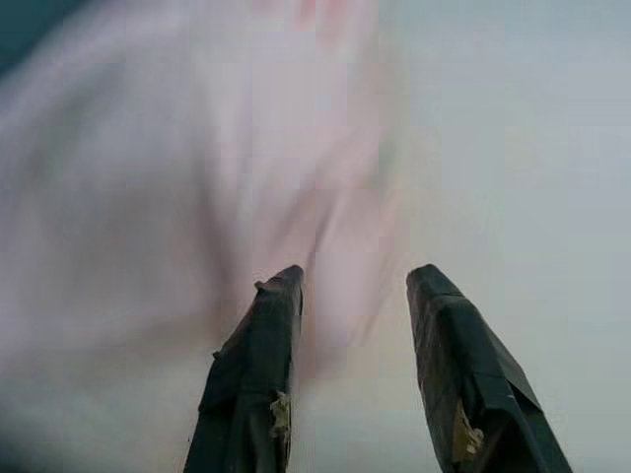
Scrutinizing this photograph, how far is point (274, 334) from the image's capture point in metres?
0.077

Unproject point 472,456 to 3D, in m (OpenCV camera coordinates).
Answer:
(0.027, 0.038, 0.067)

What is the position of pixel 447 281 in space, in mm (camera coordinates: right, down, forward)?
(32, 12, 97)

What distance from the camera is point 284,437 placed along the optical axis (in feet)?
0.237

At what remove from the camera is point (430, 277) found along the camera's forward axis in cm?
9.9

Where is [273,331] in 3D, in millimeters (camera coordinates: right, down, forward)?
(-8, 19, 77)

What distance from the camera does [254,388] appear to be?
0.218ft

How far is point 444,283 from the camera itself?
9.5 centimetres

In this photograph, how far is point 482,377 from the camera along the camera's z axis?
68mm

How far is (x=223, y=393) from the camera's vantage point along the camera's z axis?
67 mm

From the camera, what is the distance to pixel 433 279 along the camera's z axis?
0.317 ft

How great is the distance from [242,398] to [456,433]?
3.8 cm

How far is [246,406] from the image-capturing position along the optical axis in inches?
2.52
